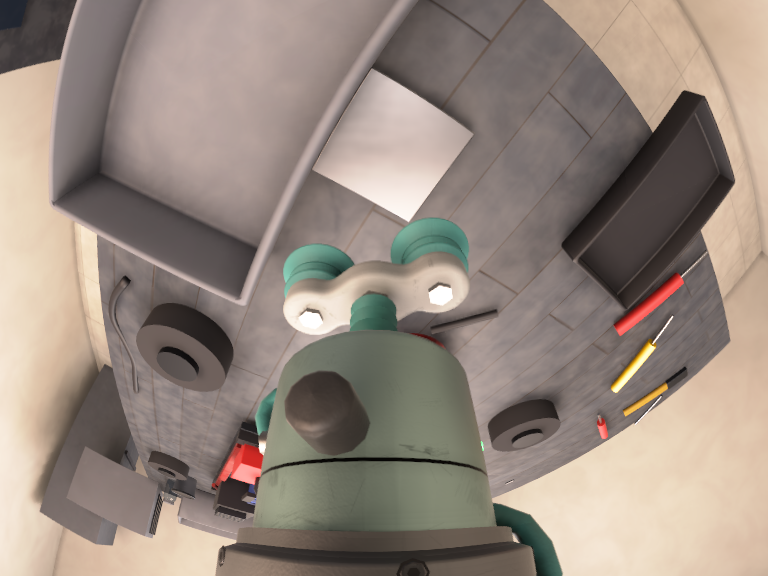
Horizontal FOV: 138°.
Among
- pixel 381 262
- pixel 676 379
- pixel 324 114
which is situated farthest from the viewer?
pixel 676 379

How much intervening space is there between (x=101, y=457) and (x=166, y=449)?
3.081ft

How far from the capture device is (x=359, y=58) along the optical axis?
0.559 feet

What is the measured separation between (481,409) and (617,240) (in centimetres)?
43.6

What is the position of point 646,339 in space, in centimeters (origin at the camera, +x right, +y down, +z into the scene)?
(56.6, 11.1, 51.8)

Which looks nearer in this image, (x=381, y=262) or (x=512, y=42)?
(x=381, y=262)

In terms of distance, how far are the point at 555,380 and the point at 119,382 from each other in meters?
1.025

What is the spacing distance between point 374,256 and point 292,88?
21.4 centimetres

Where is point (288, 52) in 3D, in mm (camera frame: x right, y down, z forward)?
(-89, -219, 231)

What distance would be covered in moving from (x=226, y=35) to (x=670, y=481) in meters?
3.037

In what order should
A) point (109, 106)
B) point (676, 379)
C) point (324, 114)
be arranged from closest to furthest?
point (324, 114) < point (109, 106) < point (676, 379)

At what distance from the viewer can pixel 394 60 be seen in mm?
247

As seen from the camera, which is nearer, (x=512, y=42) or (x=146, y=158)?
(x=512, y=42)

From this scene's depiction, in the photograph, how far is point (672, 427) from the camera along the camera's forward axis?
155.6 cm

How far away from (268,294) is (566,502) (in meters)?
3.063

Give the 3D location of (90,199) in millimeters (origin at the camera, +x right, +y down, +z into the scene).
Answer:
(-336, -101, 245)

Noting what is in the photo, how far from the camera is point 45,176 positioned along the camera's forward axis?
709 mm

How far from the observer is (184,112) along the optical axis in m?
0.254

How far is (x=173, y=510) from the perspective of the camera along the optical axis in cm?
193.4

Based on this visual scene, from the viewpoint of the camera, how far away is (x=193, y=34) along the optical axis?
0.203 m

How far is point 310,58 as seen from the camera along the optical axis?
0.775 feet

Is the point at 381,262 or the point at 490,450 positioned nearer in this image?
the point at 381,262

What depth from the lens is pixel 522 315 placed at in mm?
454
